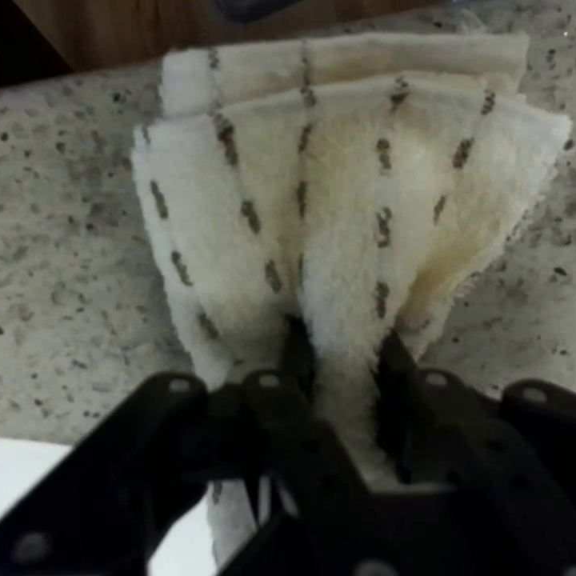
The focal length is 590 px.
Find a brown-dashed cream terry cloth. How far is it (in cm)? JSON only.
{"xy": [343, 157], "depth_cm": 14.3}
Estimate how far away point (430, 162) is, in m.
0.14
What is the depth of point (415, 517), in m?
0.09
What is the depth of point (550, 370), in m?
0.18
